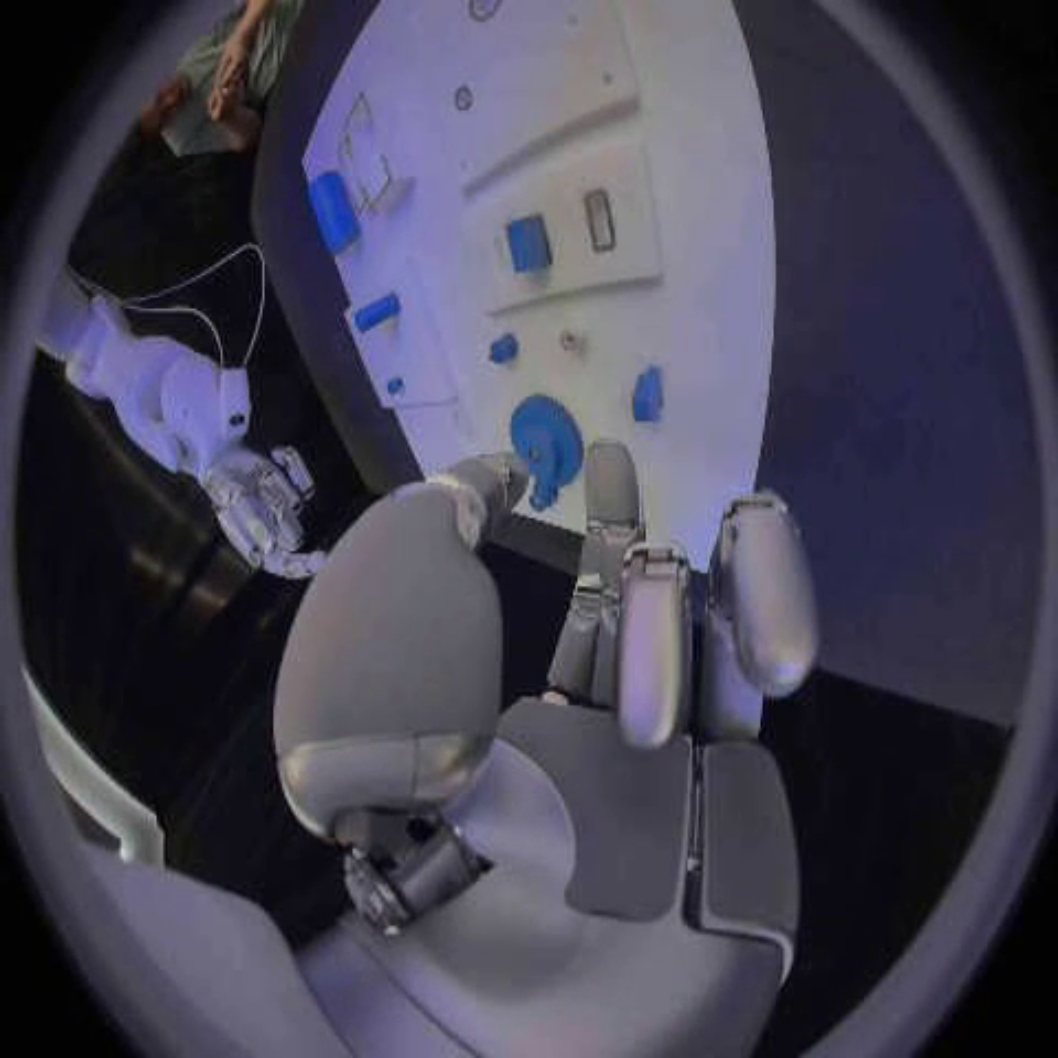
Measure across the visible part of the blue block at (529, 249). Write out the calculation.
True span ≈ 2.2 cm
Edges: (523, 219), (534, 269)
Apparent span = √((534 − 523)² + (269 − 219)²) = 51 px
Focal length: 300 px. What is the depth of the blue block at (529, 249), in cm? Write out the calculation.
Depth = focal length × true span / apparent span = 300 × 2.2 / 51 = 12.9 cm
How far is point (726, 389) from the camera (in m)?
0.13
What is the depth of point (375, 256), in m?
0.21
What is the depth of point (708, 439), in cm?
15.9
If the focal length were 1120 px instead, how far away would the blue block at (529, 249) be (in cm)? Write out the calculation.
Depth = focal length × true span / apparent span = 1120 × 2.2 / 51 = 48.3 cm
